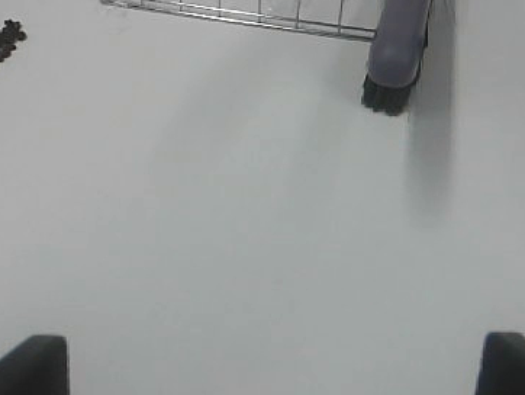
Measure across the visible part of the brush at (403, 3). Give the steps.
Actual size: about 3.0 cm
Opposite edges: (385, 0), (428, 9)
Size in pixels = sqrt((428 - 385)^2 + (9 - 0)^2) = 44 px
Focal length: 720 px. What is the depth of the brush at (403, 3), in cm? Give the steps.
Depth = focal length * actual size / size in pixels = 720 * 3.0 / 44 = 49.1 cm
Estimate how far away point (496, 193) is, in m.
0.502
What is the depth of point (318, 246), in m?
0.464
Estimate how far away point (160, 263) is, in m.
0.450
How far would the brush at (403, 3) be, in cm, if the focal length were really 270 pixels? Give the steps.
Depth = focal length * actual size / size in pixels = 270 * 3.0 / 44 = 18.4 cm
